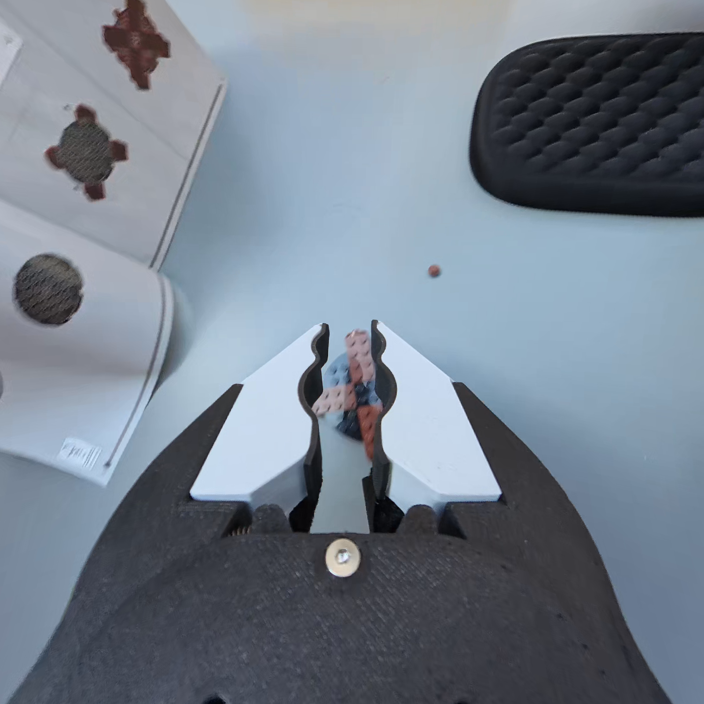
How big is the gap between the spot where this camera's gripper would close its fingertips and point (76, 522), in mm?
252

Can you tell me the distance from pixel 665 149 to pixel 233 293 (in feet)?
0.99

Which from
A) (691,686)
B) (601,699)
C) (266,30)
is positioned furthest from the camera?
(266,30)

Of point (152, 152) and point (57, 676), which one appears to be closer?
point (57, 676)

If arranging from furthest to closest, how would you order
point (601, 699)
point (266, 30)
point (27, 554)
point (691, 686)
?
point (266, 30) > point (27, 554) > point (691, 686) > point (601, 699)

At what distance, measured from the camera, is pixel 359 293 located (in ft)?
0.71

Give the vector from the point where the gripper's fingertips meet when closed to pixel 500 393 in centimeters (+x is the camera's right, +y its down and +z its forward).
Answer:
(9.6, 4.1, 3.7)

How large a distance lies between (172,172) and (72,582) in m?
0.32

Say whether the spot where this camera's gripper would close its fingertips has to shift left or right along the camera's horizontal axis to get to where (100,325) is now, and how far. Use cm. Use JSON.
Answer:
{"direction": "left", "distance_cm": 16.2}

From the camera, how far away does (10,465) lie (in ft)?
0.76

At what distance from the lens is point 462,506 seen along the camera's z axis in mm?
62

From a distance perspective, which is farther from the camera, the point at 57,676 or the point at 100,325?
the point at 100,325

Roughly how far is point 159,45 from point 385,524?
38.1 cm

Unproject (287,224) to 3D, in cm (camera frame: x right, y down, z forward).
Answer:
(-5.1, -10.1, 23.5)

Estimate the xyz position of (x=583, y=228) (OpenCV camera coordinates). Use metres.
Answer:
(0.157, -0.083, 0.200)

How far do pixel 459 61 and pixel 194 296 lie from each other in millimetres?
285

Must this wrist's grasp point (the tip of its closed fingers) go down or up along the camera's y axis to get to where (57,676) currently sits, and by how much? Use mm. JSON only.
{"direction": "down", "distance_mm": 60}

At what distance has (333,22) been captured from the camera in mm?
266

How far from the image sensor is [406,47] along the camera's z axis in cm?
24.9

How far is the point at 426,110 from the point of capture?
235mm

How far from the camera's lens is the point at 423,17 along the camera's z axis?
0.826ft

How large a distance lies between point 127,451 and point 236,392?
0.636 feet

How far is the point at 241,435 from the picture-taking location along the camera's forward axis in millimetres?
77

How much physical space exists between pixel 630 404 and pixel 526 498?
173 millimetres

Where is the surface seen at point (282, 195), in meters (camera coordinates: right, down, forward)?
(-0.057, -0.128, 0.241)

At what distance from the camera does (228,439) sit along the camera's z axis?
0.08 metres

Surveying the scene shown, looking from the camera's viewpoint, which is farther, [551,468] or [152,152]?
[152,152]
